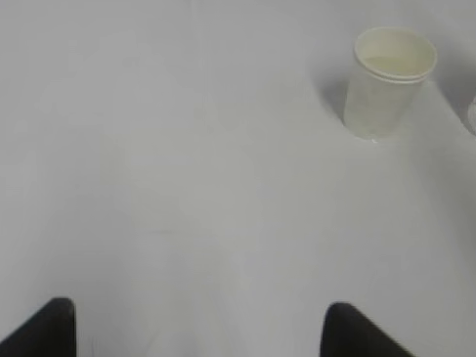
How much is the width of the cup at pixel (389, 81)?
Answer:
0.055 m
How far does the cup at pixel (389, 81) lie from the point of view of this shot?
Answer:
0.384 m
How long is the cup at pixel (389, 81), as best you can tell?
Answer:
0.096 m
